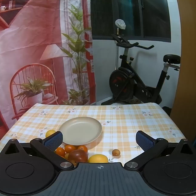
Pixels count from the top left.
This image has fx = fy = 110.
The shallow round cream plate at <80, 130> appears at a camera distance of 494 mm.
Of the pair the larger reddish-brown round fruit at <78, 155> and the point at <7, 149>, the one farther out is the larger reddish-brown round fruit at <78, 155>.
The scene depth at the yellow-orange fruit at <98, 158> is 301 mm.
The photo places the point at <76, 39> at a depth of 972 mm.
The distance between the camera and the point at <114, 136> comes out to 454 mm.
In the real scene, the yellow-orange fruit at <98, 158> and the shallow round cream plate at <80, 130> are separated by 212 mm, point to point.
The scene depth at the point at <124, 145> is 399 mm.
